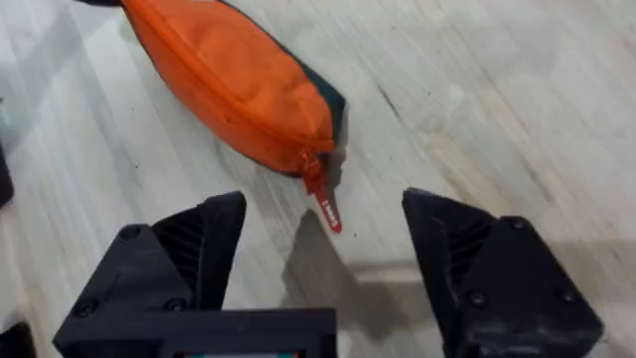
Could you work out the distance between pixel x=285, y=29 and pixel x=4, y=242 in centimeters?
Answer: 37.6 cm.
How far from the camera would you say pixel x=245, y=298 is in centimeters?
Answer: 29.1 cm.
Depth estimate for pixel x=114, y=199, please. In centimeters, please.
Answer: 34.9 cm.
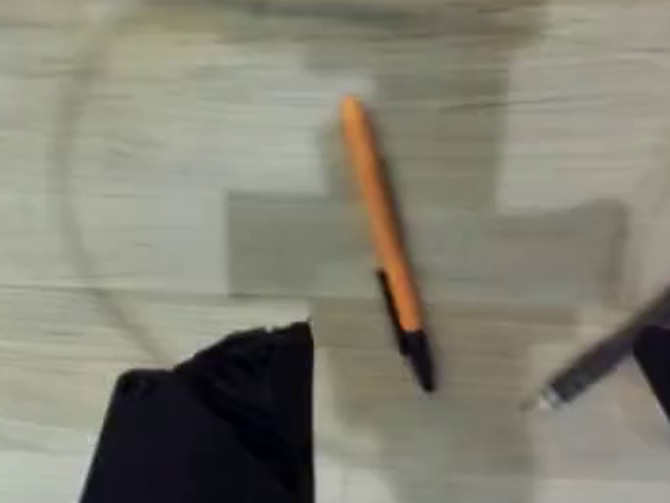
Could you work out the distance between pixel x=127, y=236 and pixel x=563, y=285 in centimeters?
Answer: 21.3 cm.
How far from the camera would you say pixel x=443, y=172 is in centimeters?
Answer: 33.6 cm.
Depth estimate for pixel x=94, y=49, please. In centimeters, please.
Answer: 32.9 cm.
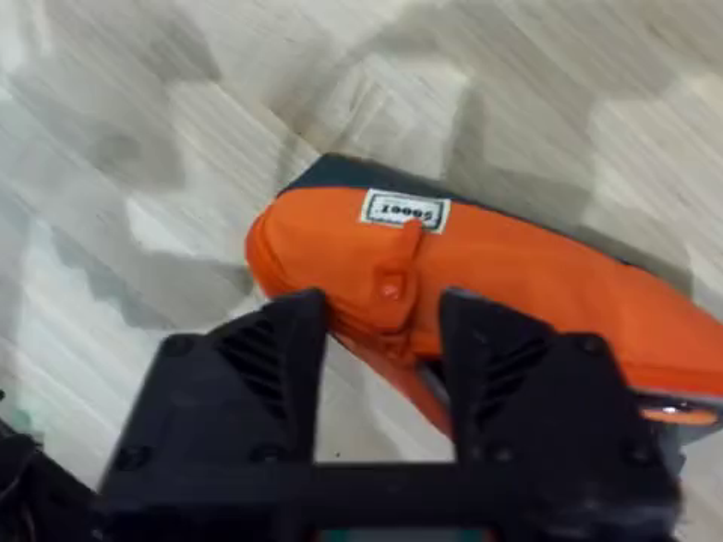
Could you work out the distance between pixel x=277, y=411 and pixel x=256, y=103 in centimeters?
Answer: 19.3 cm.
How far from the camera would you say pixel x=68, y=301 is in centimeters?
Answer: 34.0 cm.
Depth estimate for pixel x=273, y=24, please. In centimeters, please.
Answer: 26.4 cm.
